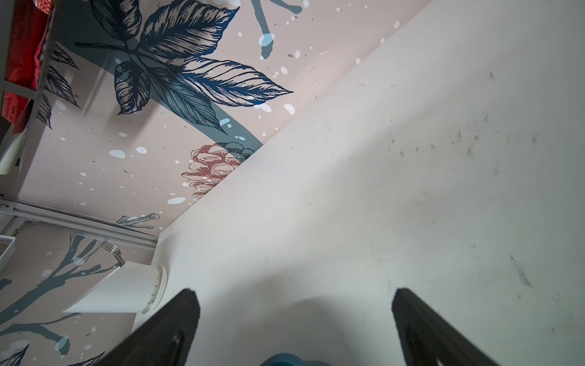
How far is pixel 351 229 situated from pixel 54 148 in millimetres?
697

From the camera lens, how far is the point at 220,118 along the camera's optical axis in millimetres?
476

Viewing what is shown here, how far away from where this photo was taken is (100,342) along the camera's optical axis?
23.39 inches

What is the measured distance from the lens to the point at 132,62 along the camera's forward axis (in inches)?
15.03

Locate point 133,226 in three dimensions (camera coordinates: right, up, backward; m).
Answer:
(-0.578, -0.152, -0.737)

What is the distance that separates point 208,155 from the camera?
21.47 inches

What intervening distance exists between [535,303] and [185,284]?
589mm

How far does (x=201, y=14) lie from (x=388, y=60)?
0.324 m

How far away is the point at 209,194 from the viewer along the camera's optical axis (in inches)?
24.36

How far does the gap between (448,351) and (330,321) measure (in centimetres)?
20.9

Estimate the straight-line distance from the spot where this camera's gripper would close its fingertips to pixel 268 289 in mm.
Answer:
255

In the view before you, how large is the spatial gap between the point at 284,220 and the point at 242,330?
0.174 m

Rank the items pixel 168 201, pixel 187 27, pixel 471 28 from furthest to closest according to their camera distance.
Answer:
pixel 168 201, pixel 187 27, pixel 471 28

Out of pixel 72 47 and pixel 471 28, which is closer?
pixel 471 28

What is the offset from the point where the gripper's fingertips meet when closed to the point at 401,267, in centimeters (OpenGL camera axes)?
(11.3, -3.4, -12.1)

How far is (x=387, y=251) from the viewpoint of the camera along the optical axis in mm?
231

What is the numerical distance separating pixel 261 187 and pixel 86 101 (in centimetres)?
39.5

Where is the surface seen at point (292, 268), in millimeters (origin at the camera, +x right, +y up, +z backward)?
(-2, -123, -309)

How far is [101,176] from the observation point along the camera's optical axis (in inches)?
22.24

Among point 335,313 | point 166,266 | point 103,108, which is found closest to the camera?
point 335,313

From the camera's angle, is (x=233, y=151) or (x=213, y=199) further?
(x=213, y=199)

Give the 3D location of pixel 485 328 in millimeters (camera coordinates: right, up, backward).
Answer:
(152, -109, -162)

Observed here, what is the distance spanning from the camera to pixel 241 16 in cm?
35.2

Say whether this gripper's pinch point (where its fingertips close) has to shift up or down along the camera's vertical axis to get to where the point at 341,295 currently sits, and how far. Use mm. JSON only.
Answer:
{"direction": "down", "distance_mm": 77}

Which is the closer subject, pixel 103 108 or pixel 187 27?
pixel 187 27

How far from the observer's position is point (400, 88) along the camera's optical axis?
12.12 inches

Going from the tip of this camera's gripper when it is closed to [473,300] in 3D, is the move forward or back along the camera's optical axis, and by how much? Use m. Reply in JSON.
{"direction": "forward", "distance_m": 0.077}
